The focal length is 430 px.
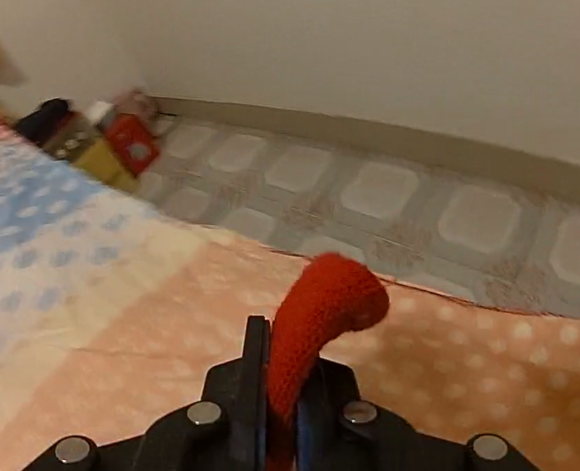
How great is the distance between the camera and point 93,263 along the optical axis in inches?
15.35

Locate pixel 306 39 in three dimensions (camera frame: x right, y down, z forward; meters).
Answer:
(0.048, -0.536, 1.080)

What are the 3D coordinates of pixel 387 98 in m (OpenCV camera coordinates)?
(0.264, -0.366, 1.088)

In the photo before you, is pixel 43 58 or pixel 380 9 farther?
pixel 43 58

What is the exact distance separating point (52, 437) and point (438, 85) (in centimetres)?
102.2

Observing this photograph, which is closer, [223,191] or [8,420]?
[8,420]

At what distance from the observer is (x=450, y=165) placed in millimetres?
1122

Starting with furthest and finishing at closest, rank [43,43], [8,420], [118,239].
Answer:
[43,43] → [118,239] → [8,420]

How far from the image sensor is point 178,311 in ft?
1.030

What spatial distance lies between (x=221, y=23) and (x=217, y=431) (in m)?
1.359

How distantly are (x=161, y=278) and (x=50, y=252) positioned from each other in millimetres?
171

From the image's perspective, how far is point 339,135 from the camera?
1320 millimetres

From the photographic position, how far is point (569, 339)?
0.619ft

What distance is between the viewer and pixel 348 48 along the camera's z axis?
1025 millimetres

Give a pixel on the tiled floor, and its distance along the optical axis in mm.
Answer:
[408, 213], 1107 mm

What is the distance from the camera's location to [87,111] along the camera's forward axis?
5.317 feet

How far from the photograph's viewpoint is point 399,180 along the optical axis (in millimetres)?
1196

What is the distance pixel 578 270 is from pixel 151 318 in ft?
3.000
